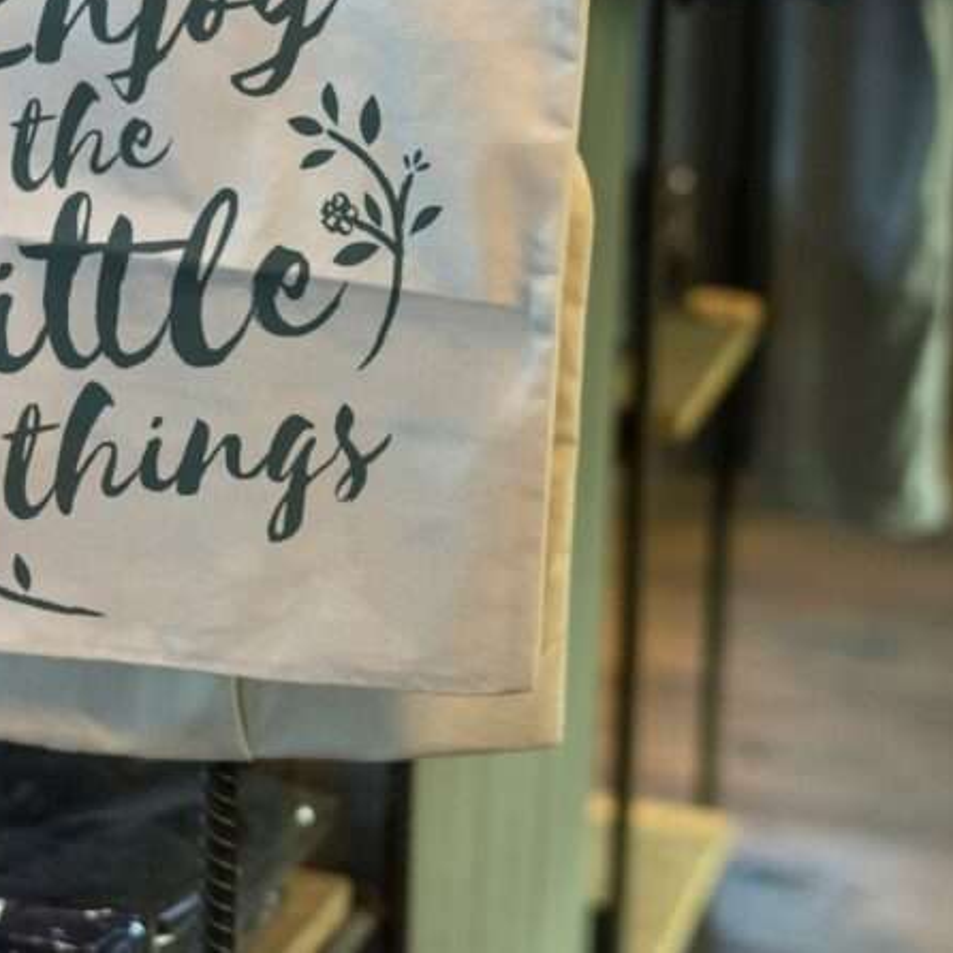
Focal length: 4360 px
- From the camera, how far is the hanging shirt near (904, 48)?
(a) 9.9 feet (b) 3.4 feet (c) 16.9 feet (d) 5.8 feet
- a
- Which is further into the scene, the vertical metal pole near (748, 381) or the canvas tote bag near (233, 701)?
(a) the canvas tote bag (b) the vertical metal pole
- b
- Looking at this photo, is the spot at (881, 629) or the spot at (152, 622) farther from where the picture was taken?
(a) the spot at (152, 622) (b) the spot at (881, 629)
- b
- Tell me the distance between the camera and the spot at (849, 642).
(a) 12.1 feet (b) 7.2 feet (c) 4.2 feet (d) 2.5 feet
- a
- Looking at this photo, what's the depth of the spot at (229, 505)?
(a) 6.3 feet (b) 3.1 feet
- a
